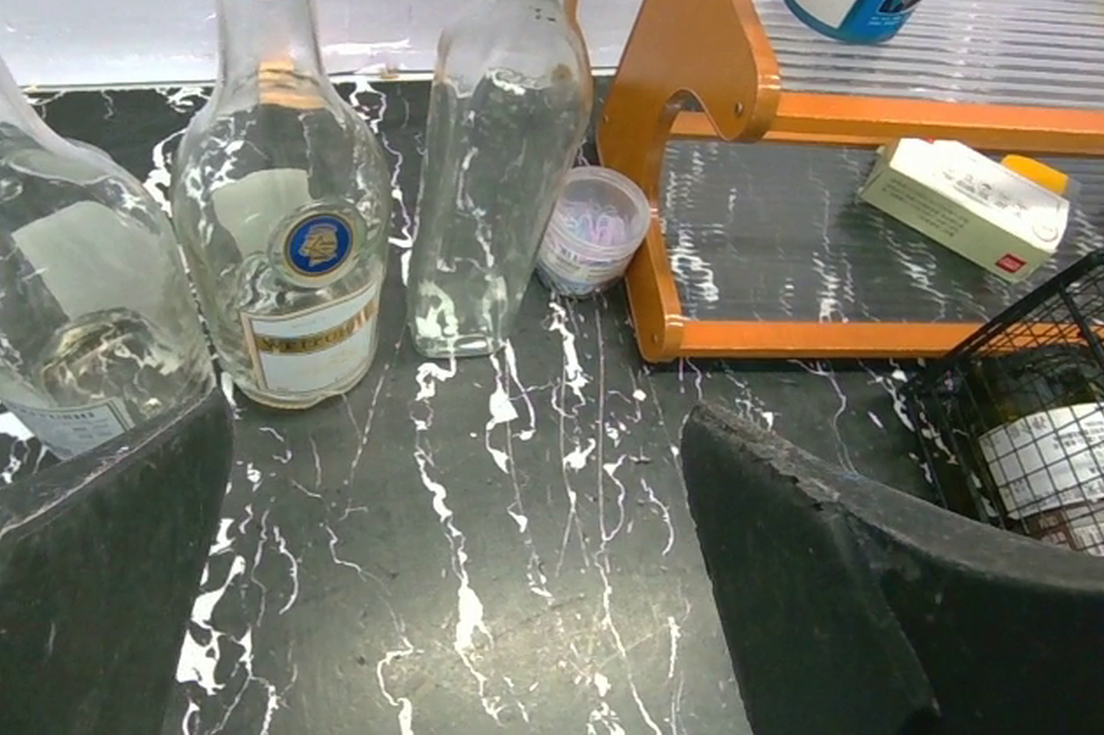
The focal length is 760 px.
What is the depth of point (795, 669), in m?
0.10
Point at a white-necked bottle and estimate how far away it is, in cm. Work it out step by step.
Position in the image: (278, 165)
Endpoints: (179, 150), (381, 150)
Span in the image = 381 − 179 = 202 px
Physical span ≈ 7.4 cm
Distance = focal length × physical span / span in the image = 760 × 7.4 / 202 = 27.8 cm
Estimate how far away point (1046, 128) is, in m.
0.35
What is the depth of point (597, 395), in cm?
42.5
